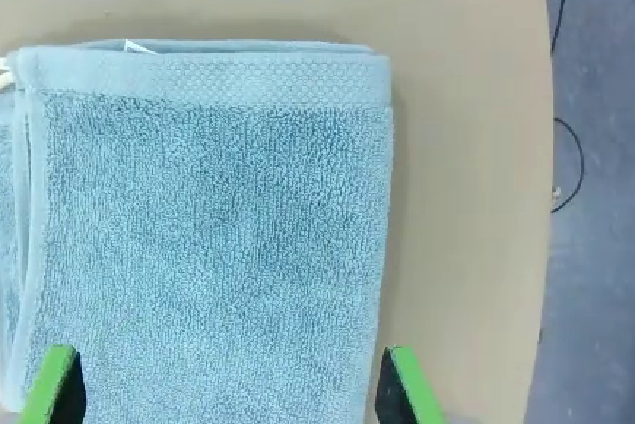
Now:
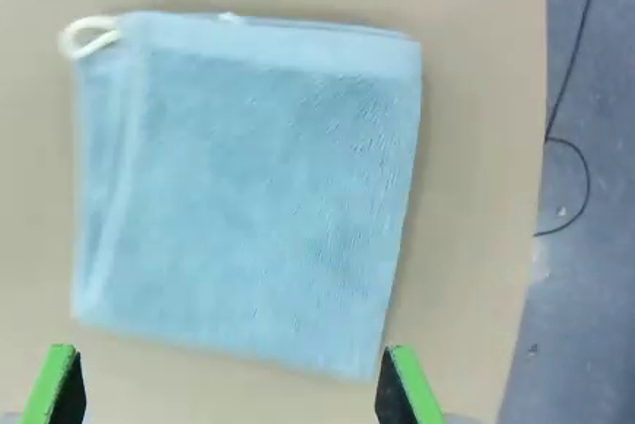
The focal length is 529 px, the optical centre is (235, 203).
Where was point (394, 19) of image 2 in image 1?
[353, 23]
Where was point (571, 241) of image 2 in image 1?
[569, 221]
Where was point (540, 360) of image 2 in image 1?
[546, 346]
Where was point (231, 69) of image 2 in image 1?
[144, 110]
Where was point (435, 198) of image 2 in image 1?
[420, 245]
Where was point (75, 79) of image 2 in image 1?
out of view
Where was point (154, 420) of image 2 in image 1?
out of view
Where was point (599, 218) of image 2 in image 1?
[595, 195]
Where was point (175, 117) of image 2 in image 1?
[87, 174]
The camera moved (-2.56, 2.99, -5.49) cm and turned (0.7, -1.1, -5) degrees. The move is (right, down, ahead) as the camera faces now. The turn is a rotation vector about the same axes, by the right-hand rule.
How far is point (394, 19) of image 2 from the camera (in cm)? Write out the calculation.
Same point in image 1: (353, 23)
Lens distortion: too large to triangulate
Estimated depth ≈ 25.5 cm
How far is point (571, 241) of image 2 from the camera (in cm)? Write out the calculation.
Same point in image 1: (569, 221)
Lens distortion: too large to triangulate
Estimated depth ≈ 103.6 cm
